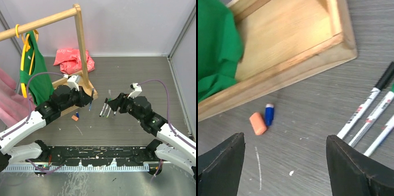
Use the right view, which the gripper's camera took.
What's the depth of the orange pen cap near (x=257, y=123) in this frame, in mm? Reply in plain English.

The camera sees the orange pen cap near (x=257, y=123) at a depth of 414 millimeters.

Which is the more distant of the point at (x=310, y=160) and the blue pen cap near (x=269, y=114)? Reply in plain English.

Between the blue pen cap near (x=269, y=114) and the point at (x=310, y=160), the one that lies farther from the camera is the blue pen cap near (x=269, y=114).

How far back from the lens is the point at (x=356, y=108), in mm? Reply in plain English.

The estimated depth of the point at (x=356, y=108) from the camera is 332 millimeters.

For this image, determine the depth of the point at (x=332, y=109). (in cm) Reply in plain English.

Looking through the camera, the point at (x=332, y=109) is about 35.4 centimeters away.

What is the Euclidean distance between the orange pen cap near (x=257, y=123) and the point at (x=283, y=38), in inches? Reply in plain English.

A straight line from the orange pen cap near (x=257, y=123) to the point at (x=283, y=38) would be 6.9 inches long.

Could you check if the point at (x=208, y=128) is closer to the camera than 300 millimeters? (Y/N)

N

